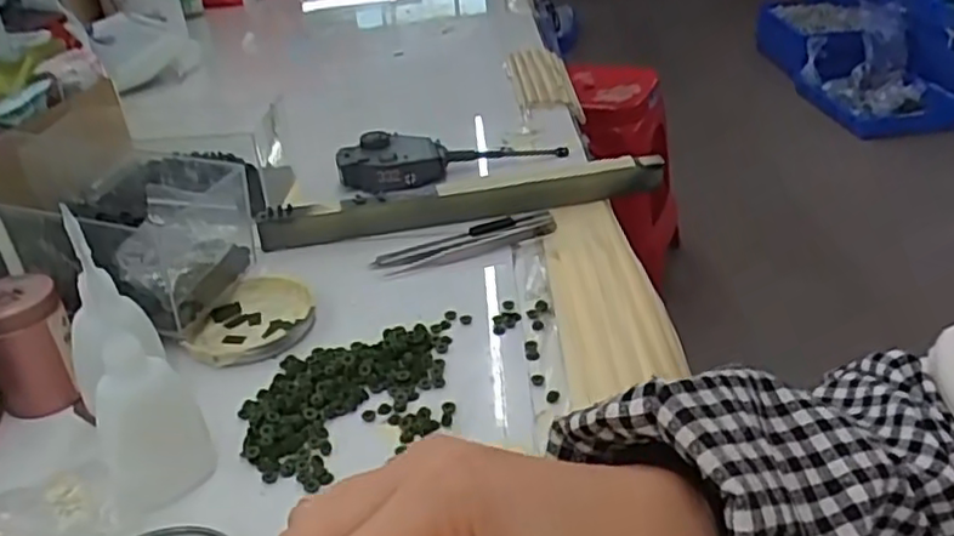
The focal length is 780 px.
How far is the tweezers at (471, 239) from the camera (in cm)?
53.2
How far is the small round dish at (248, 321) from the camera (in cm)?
46.9
